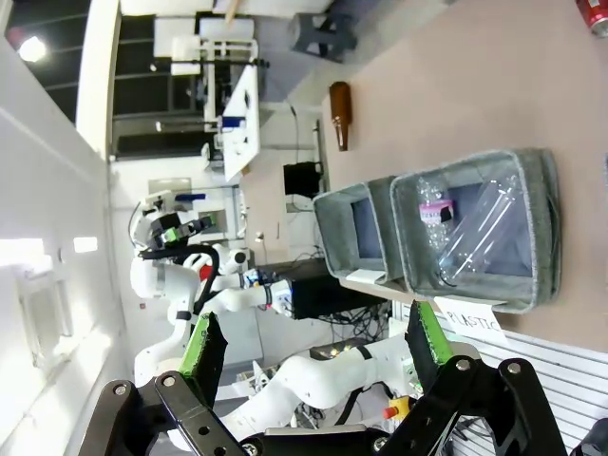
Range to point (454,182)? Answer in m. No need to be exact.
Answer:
0.57 meters
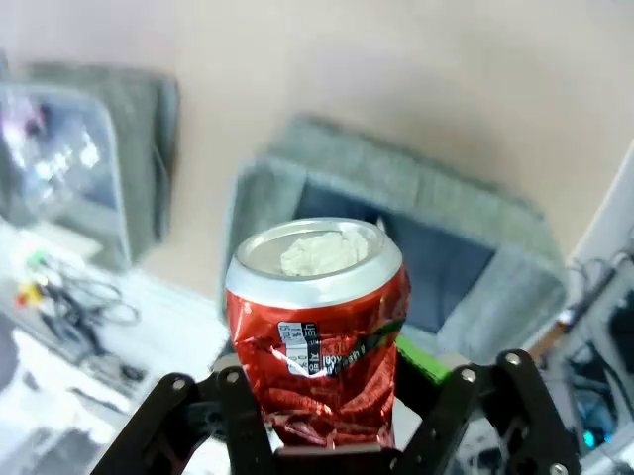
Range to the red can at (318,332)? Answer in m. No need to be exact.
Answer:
0.09 meters
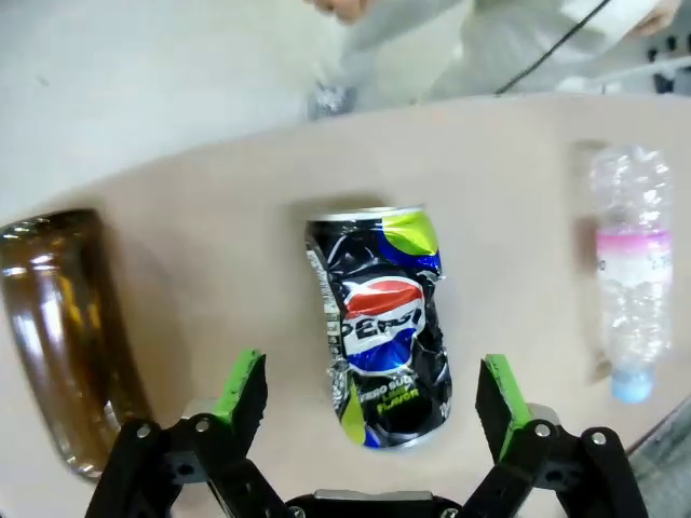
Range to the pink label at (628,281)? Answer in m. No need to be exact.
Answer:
0.20 meters
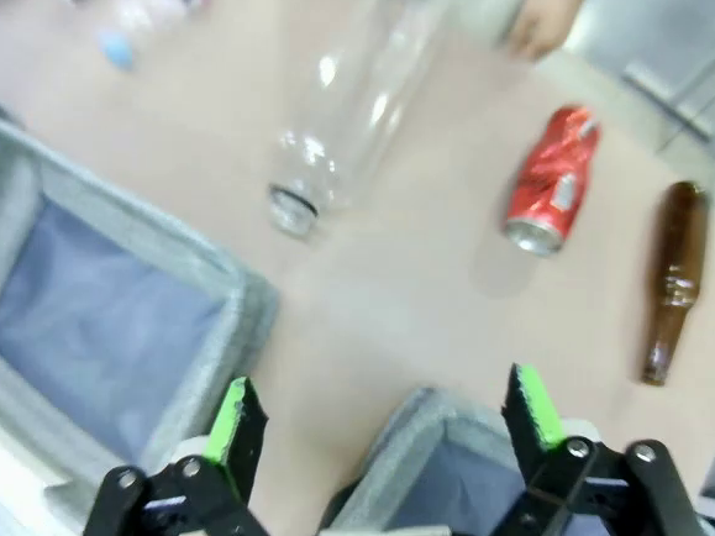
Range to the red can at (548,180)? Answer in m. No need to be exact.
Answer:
0.33 meters
